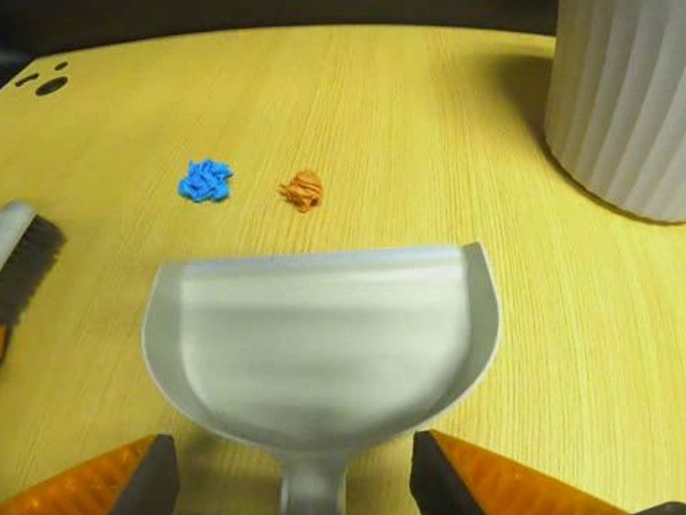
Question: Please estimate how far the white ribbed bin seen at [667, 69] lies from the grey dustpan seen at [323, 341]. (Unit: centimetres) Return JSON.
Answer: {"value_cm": 29.0}

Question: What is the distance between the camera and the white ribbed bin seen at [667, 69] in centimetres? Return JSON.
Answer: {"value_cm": 22.0}

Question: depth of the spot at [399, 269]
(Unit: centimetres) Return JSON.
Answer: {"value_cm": 28.9}

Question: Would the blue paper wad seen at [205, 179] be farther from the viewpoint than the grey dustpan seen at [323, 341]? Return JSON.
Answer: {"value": true}

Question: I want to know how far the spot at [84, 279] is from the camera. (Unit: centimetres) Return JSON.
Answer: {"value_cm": 29.7}

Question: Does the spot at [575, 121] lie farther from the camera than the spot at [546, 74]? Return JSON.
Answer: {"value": false}

